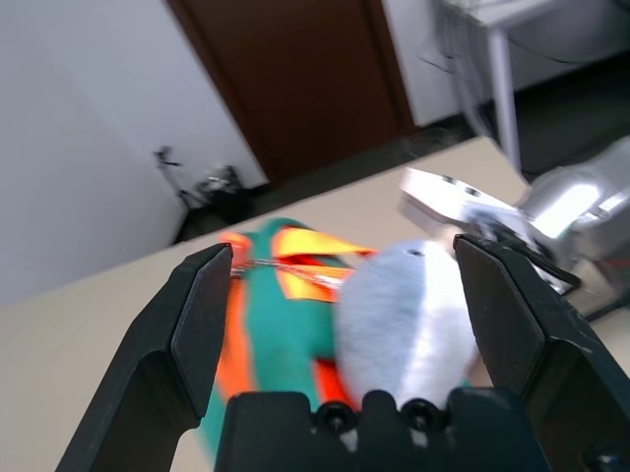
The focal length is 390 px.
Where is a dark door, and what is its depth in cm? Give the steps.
Pixel: (295, 80)
Endpoints: (220, 93), (388, 30)
Span in pixels = √((388 - 220)² + (93 - 30)²) = 179 px
True span ≈ 91.5 cm
Depth = focal length × true span / span in pixels = 390 × 91.5 / 179 = 199.4 cm
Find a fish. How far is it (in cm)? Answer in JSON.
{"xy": [412, 316], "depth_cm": 16.0}
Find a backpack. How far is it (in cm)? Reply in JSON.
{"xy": [271, 333], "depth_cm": 18.2}
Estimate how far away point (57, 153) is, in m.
1.724
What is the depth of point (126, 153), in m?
2.170
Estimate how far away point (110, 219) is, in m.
1.910
